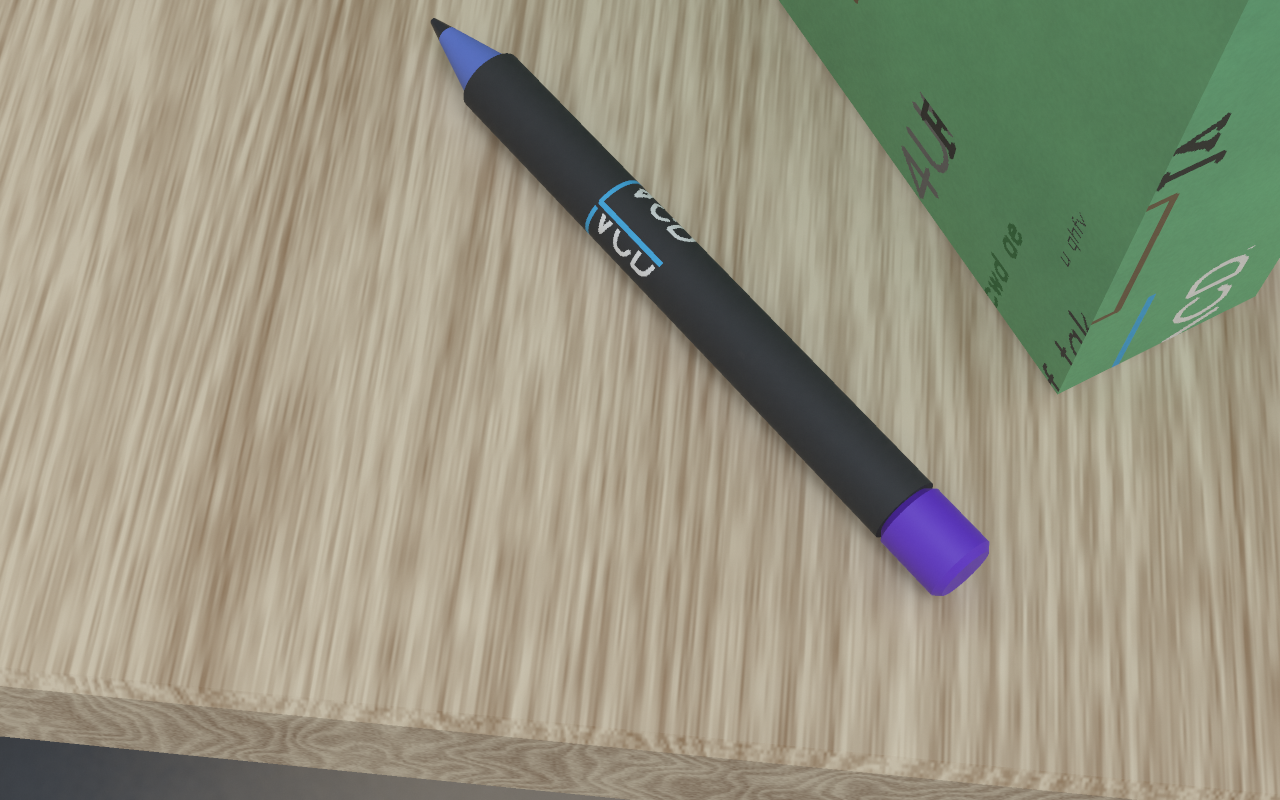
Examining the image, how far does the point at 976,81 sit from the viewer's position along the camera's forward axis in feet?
0.792

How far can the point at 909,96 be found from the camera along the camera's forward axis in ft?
0.860

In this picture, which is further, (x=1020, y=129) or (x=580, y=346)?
(x=580, y=346)

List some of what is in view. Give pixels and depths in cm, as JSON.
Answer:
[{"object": "pen", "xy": [720, 318], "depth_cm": 25.4}]

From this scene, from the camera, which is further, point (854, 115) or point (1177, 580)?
point (854, 115)

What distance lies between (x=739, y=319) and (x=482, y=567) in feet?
0.161

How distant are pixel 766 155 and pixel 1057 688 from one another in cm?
9.1

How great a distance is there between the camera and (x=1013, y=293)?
25.9cm

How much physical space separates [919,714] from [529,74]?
110 millimetres

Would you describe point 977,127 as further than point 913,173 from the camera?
No

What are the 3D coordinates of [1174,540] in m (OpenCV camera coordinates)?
(0.073, 0.019, 0.251)

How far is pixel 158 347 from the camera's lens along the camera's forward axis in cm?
26.2

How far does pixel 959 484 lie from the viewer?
0.833 ft

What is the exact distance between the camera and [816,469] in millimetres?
249

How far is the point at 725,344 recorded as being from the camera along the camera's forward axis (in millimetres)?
253

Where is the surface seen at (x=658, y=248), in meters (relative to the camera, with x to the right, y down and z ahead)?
(0.003, -0.021, 0.258)

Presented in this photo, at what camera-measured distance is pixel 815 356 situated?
263mm
